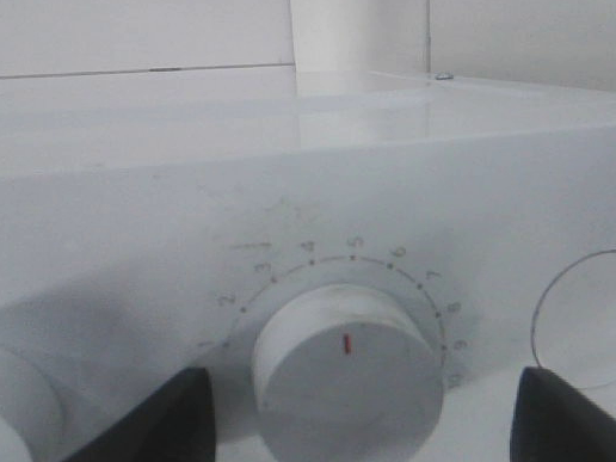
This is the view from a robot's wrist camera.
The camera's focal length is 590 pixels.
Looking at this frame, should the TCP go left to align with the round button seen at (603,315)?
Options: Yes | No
No
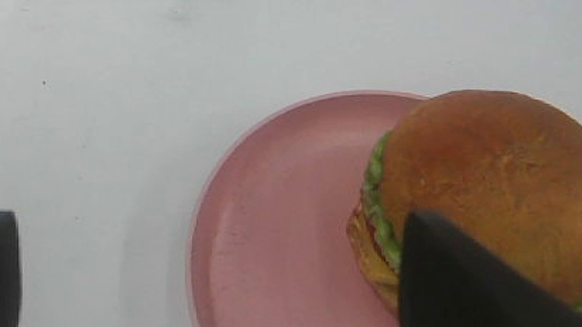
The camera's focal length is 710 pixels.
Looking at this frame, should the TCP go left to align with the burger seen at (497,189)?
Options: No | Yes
No
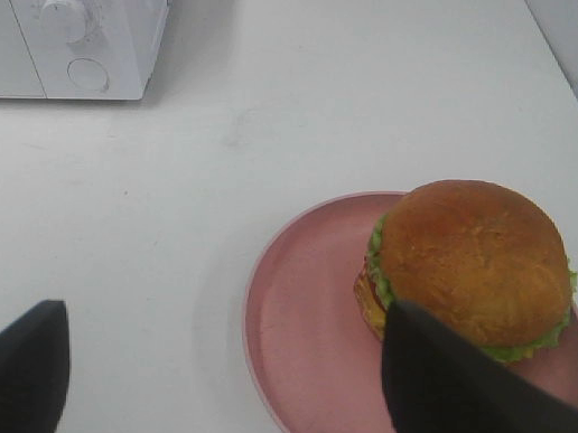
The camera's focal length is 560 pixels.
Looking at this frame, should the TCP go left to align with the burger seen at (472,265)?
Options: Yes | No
No
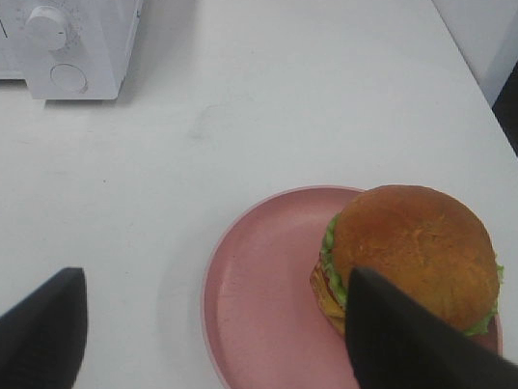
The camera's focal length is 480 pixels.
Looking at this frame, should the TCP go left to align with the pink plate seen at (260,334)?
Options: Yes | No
No
